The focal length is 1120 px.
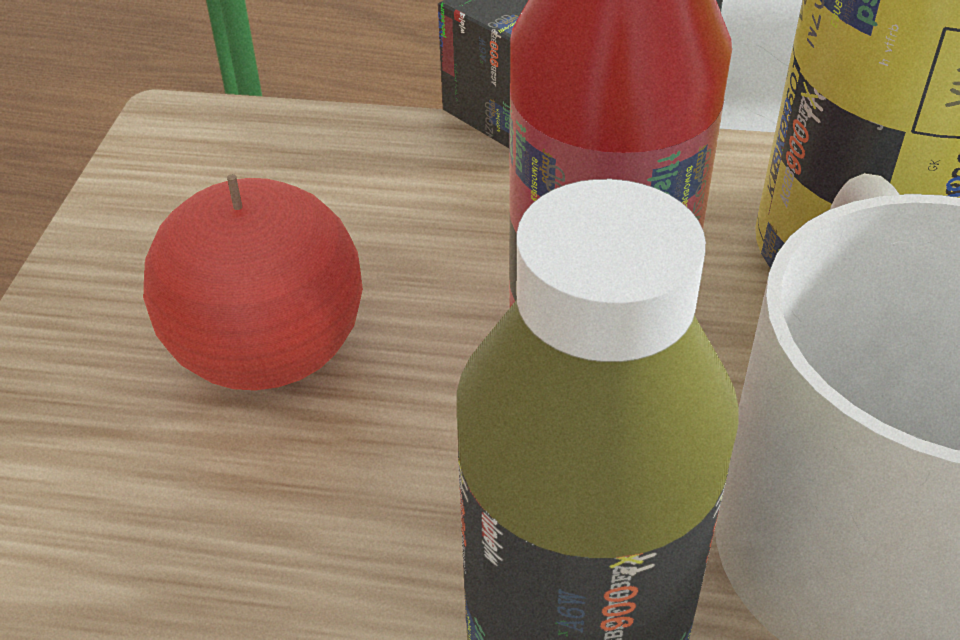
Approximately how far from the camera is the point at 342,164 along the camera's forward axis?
407mm

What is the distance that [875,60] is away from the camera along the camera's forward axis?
28.4 cm

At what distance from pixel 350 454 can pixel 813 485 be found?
0.133 m

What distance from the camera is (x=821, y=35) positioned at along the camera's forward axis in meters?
0.297

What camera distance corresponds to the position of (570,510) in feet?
0.621

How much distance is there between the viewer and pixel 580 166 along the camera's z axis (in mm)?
272

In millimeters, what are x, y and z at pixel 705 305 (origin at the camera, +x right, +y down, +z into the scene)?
(71, -5, 352)

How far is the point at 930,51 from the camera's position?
0.275 meters

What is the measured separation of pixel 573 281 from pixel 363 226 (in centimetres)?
21.9

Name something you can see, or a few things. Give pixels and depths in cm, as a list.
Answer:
- mug (830, 471): 22.5 cm

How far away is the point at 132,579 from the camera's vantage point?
0.285 metres

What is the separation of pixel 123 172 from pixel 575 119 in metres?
0.208

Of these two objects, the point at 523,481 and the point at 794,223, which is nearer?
the point at 523,481

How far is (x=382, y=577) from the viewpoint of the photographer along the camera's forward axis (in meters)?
0.284

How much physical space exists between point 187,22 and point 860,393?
6.072ft

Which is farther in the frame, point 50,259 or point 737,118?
point 737,118

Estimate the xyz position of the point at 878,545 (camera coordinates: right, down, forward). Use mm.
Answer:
(81, 46, 228)

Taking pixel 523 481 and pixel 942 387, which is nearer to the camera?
pixel 523 481
